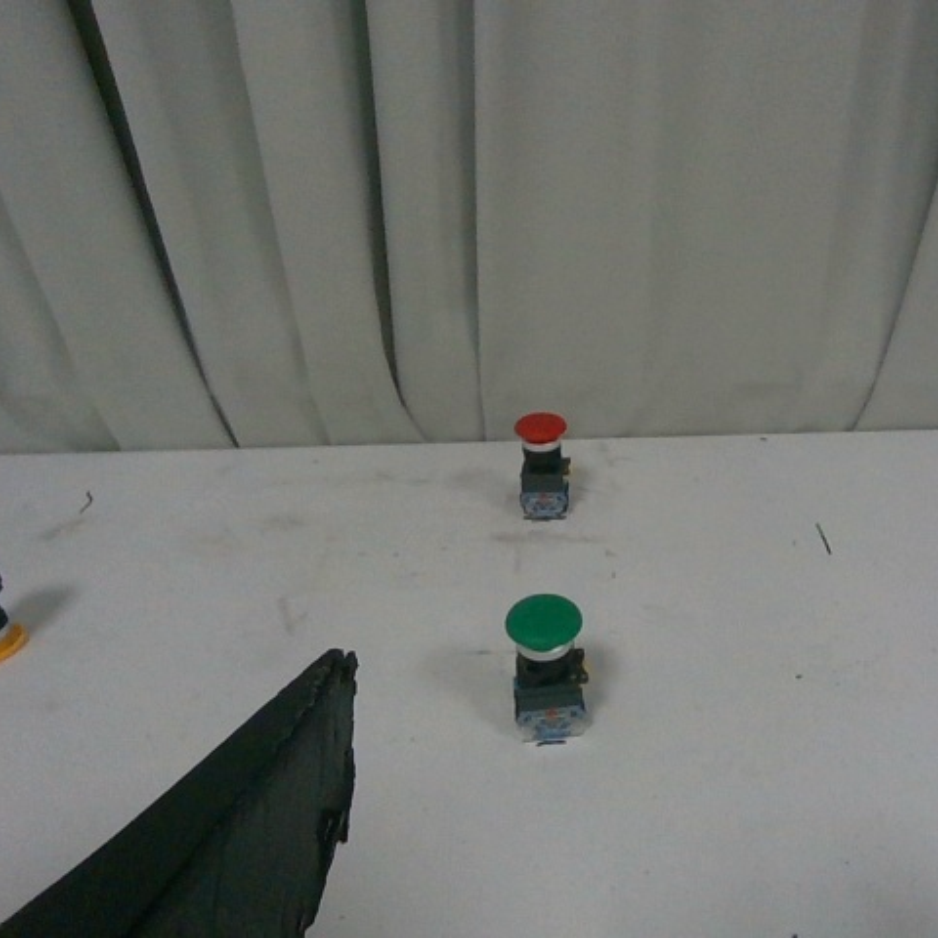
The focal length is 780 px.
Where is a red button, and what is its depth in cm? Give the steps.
Location: (534, 428)
Edges: (514, 428), (565, 428)
Size in the image = 565 - 514 = 51 px
Physical size ≈ 3.7 cm
Distance = focal length * physical size / size in the image = 780 * 3.7 / 51 = 56.6 cm
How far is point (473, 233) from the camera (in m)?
0.591
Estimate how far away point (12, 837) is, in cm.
38.1
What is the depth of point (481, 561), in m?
0.557
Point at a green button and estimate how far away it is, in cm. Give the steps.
Location: (544, 620)
Edges: (507, 623), (581, 623)
Size in the image = 581 - 507 = 74 px
Physical size ≈ 3.9 cm
Distance = focal length * physical size / size in the image = 780 * 3.9 / 74 = 41.1 cm
